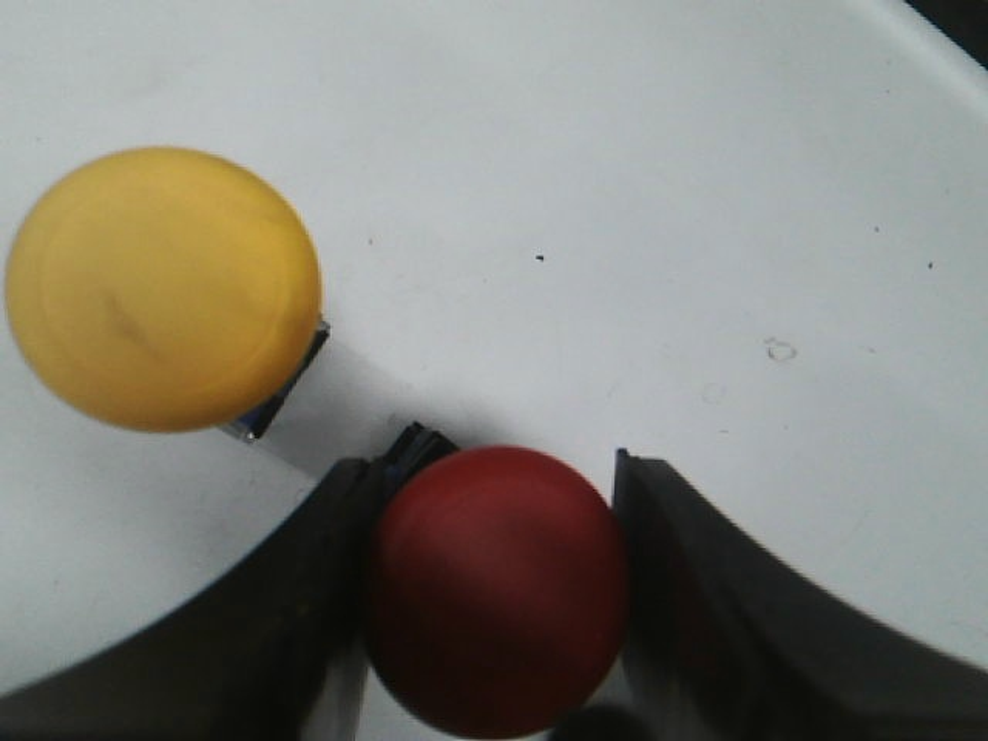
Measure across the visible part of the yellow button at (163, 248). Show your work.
Real span ≈ 3.7 cm
Opposite edges: (163, 148), (163, 429)
Span in pixels = 429 - 148 = 281 px
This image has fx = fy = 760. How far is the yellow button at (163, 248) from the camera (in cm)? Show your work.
Distance = focal length × real span / span in pixels = 760 × 3.7 / 281 = 10.0 cm
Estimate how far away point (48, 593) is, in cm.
15.6
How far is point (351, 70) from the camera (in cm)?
18.7
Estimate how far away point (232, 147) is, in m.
0.177
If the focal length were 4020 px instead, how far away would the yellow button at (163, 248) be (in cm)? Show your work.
Distance = focal length × real span / span in pixels = 4020 × 3.7 / 281 = 52.9 cm
